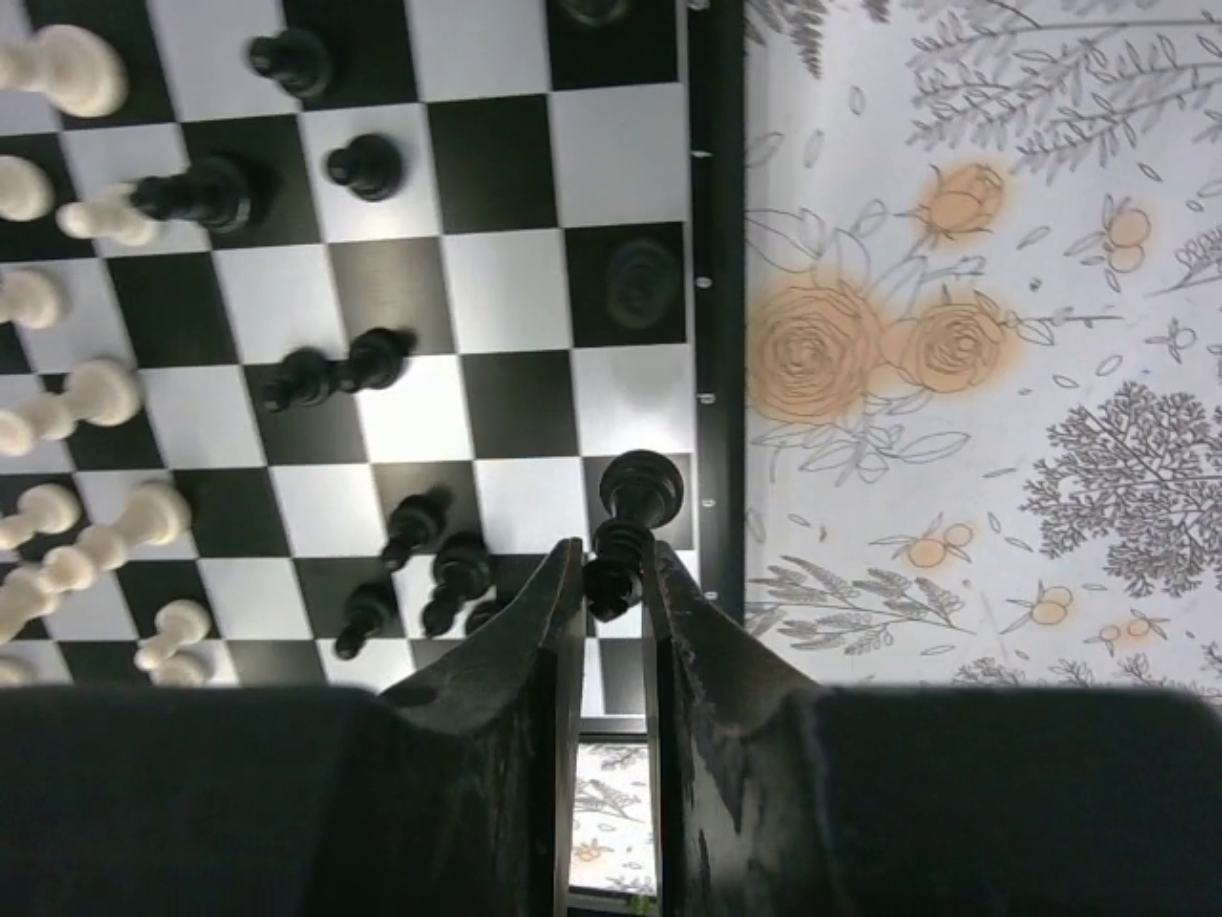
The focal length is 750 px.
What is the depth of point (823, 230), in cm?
20.3
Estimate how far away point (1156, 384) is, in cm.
21.3
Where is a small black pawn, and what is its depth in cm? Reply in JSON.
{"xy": [291, 58], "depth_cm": 16.9}
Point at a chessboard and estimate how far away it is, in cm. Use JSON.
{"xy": [537, 123], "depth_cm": 18.2}
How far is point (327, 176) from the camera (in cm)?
19.0
